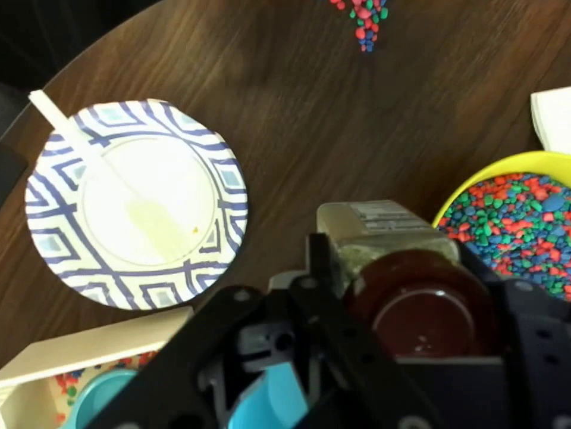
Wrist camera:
Of point [139, 295] and point [287, 326], the one sitting further away is point [139, 295].
In camera coordinates, point [99, 320] has a depth of 14.3 in.
Of point [566, 255] and point [527, 308], the shallower in depth is point [527, 308].
Seen from the camera, point [233, 56] lies at a depth of 13.3 in.
